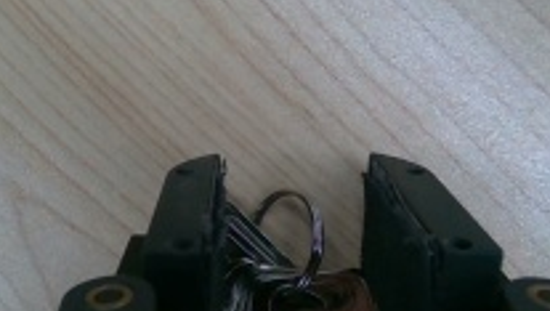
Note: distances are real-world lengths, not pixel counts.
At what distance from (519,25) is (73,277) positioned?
0.341ft

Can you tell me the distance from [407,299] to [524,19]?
0.215ft

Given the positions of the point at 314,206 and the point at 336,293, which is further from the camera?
the point at 314,206

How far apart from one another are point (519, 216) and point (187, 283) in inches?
2.79

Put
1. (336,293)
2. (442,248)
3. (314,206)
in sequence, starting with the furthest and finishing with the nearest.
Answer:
1. (314,206)
2. (336,293)
3. (442,248)

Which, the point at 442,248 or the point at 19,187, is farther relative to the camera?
the point at 19,187

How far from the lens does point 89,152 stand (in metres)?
0.12

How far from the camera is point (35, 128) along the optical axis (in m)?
0.12

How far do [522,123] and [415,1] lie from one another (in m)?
0.03

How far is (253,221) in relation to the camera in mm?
117

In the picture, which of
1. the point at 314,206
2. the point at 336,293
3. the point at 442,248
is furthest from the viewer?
the point at 314,206

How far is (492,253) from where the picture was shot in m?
0.07

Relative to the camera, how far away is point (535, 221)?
11.2cm

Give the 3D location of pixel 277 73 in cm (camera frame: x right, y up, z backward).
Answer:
(0.0, 1.7, -11.9)

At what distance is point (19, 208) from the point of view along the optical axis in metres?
0.12

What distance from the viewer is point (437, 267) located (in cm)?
7.1

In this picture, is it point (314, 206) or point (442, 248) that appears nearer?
point (442, 248)

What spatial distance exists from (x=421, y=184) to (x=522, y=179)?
37mm

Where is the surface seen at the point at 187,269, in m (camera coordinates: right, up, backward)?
(-0.011, -0.014, -0.070)

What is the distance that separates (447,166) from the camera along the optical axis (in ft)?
0.38

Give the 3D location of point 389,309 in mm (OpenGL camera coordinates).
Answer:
(17, -23, -85)

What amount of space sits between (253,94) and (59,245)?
2.08 inches

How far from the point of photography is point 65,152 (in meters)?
0.12
